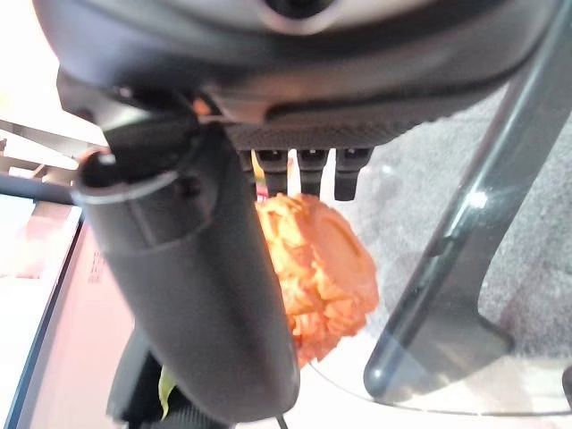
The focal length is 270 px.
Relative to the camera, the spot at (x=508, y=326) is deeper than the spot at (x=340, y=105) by 0.163 meters.
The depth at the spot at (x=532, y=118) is 0.218 meters.
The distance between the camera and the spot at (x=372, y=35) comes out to 0.041 meters.
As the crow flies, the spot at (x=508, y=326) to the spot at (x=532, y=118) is 0.170 meters.
